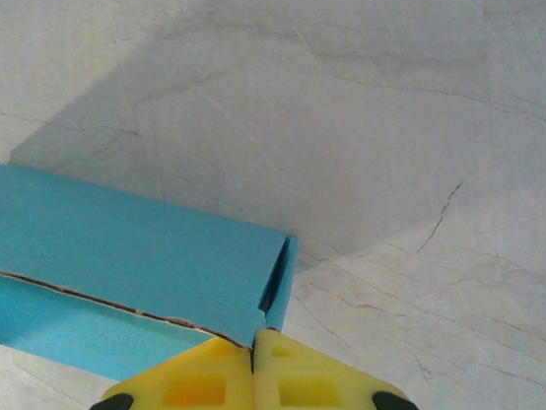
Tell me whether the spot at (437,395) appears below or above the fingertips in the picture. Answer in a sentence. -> The spot at (437,395) appears below the fingertips in the picture.
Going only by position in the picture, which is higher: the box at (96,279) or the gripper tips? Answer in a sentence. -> In the picture, the box at (96,279) appears higher than the gripper tips.
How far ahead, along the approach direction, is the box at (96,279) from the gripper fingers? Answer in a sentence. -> Along where the gripper points, the separation between its tips and the box at (96,279) is 0.027 meters.
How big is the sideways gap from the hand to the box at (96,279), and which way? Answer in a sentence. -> Centering the tool tip on the box at (96,279) calls for a sideways translation of 0.047 meters to the left.
